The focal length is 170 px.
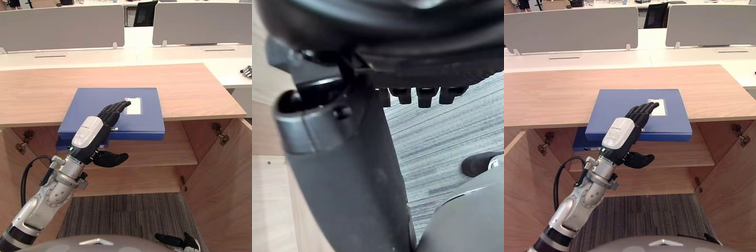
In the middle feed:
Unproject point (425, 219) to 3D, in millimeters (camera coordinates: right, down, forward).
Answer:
(163, 318, 570)

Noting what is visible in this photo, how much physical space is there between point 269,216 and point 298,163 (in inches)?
31.60

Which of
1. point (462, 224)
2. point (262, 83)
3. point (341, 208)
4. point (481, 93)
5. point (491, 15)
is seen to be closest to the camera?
point (491, 15)

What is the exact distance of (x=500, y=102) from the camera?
0.509 metres

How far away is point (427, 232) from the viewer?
96 mm

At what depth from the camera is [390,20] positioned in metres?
0.043

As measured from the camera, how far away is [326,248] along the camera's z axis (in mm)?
664

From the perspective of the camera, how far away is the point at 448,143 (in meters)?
0.569

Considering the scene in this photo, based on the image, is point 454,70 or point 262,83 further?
point 262,83

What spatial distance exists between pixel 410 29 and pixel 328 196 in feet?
0.179

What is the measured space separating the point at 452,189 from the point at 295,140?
59.7 centimetres

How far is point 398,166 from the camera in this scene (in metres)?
0.075

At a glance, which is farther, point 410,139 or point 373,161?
point 410,139

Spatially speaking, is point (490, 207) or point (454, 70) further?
point (490, 207)

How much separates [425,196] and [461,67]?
60.4 centimetres

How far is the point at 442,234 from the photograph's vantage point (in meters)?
0.088

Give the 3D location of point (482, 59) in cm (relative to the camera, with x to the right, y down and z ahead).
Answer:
(3.3, -2.1, 5.1)

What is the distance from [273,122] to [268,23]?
52.6 centimetres

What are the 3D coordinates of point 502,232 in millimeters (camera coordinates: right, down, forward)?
(61, 52, 77)

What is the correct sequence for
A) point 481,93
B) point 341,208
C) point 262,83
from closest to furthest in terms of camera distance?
point 341,208
point 262,83
point 481,93

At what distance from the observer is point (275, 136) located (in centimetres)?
60.9

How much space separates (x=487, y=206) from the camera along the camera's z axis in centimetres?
9.4

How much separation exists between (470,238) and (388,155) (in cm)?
6.3
